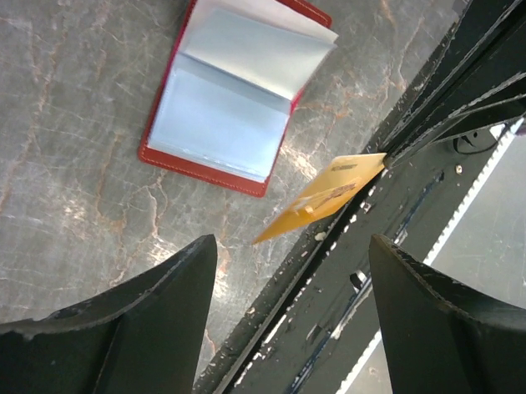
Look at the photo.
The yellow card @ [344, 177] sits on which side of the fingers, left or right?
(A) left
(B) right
B

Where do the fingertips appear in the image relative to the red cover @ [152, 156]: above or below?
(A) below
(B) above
A

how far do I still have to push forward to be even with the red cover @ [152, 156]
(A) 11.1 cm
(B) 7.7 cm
A

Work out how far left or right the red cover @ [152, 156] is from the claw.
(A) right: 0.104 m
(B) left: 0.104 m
B

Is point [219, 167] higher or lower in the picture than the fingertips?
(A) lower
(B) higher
B

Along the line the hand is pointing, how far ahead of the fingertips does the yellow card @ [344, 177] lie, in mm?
23 mm

